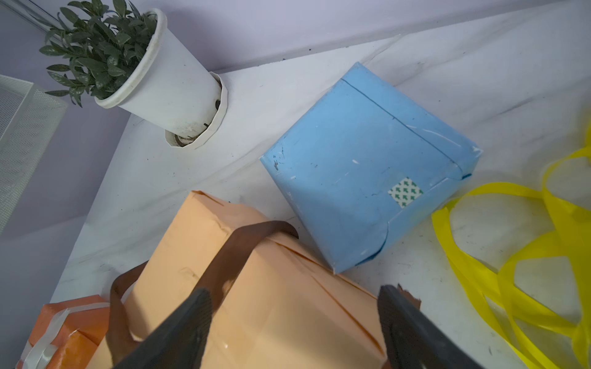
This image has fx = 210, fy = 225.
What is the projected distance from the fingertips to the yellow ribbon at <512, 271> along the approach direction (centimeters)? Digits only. 5.9
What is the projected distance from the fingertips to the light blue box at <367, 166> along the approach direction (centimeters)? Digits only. 9.5
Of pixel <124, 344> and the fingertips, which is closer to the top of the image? the fingertips
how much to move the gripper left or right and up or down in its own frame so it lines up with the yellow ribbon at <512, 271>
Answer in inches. right 7.1 and down 2.0
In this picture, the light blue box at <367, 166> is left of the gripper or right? right
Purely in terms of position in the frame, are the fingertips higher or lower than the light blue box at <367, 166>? lower
